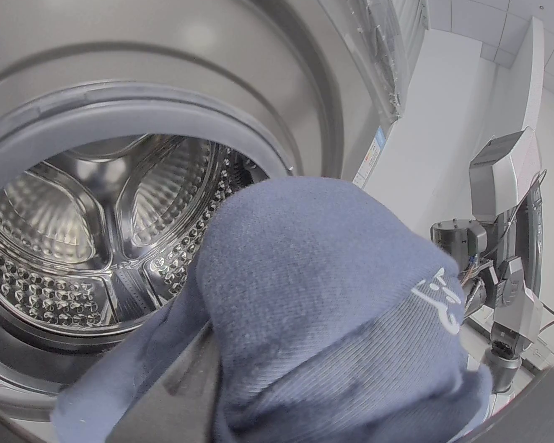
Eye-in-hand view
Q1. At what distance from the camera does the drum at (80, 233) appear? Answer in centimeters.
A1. 32.4

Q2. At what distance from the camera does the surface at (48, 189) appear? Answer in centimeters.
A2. 24.2

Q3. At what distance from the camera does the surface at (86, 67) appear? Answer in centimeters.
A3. 5.4

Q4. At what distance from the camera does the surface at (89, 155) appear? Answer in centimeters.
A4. 26.4

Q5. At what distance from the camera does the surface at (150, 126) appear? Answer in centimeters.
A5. 8.4

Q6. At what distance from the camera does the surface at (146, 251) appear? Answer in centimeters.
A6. 46.6

